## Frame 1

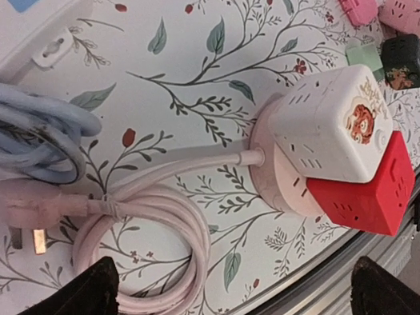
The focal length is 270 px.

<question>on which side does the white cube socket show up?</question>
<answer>right</answer>
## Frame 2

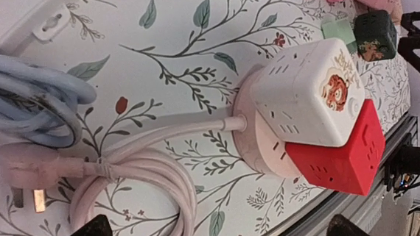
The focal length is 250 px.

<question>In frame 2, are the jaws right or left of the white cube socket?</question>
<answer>left</answer>
